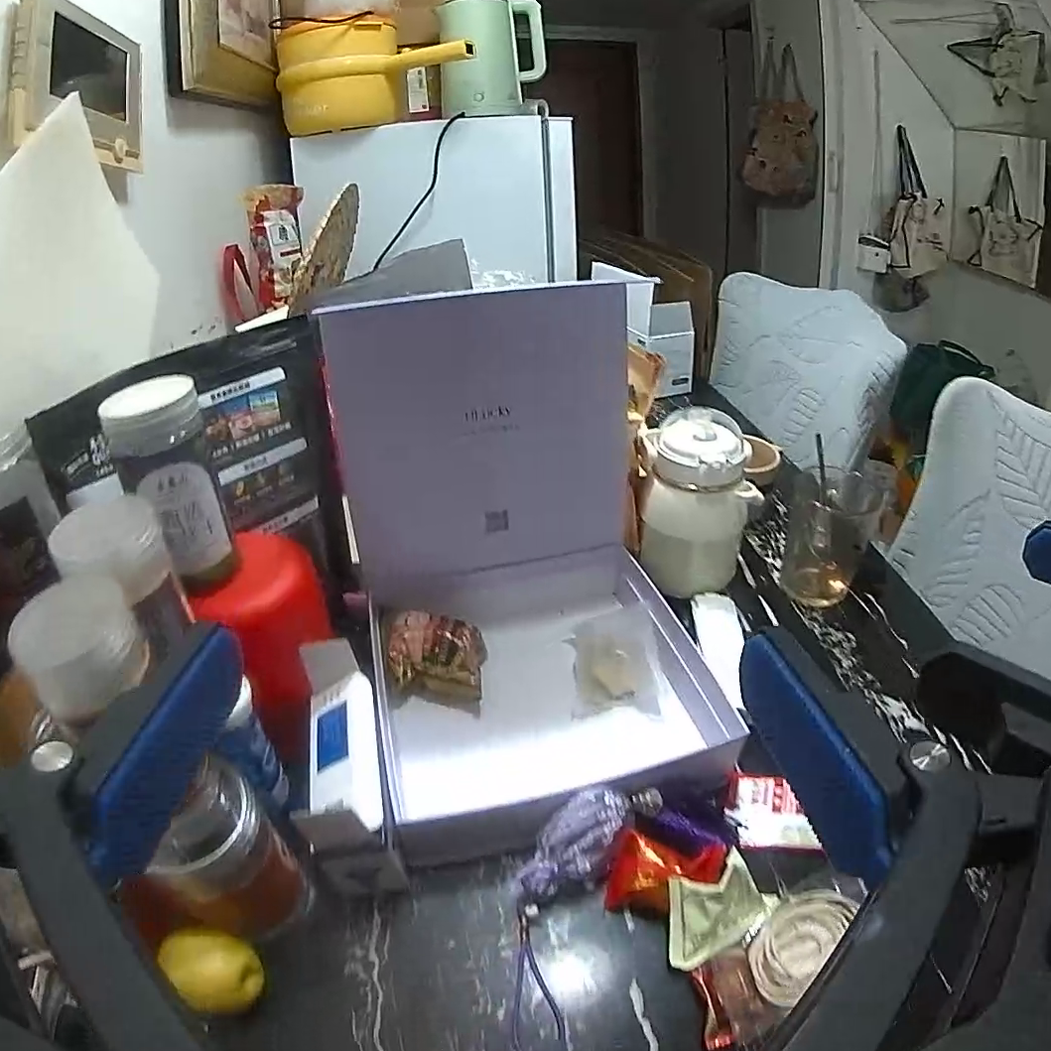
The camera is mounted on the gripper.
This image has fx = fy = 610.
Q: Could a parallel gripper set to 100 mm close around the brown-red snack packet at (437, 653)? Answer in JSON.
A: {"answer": true}
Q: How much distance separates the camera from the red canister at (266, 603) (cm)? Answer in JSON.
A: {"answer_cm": 33.0}
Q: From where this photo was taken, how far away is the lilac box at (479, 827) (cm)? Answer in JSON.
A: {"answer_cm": 30.3}
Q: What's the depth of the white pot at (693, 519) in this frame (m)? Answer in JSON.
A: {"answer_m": 0.477}
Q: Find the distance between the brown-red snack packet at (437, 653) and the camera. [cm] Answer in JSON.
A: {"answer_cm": 43.7}
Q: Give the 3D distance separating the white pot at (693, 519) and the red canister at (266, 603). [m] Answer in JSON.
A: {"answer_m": 0.333}
